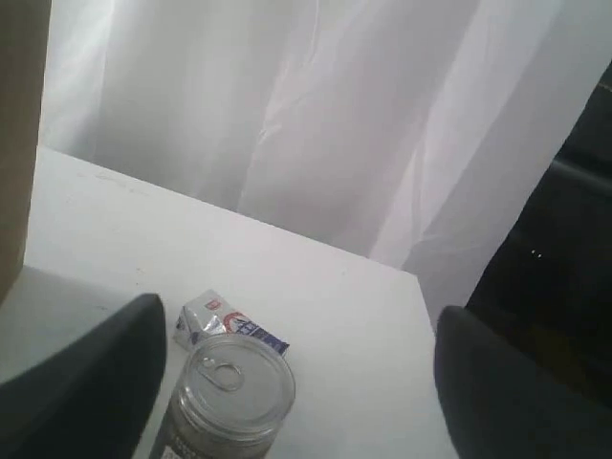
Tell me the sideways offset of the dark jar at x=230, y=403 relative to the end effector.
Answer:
4.3 centimetres left or so.
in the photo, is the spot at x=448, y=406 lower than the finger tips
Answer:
Yes.
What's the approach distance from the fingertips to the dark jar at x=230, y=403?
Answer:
Close to 12.8 centimetres.
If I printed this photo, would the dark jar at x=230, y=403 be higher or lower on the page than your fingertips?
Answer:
In the photo, the dark jar at x=230, y=403 appears lower than the fingertips.
